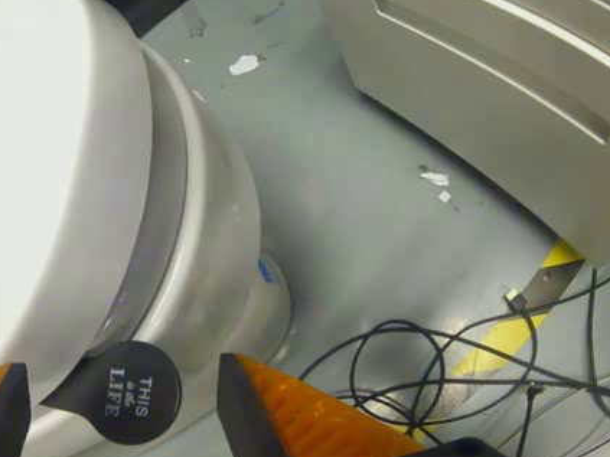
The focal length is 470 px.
**Could you estimate how far point [365, 130] is from the camera?**
approx. 24.9 in

**Could you estimate how far point [290, 30] is from the camera?**
approx. 28.4 in

**Could you estimate how far point [244, 124] is from the camera?**
approx. 26.8 in

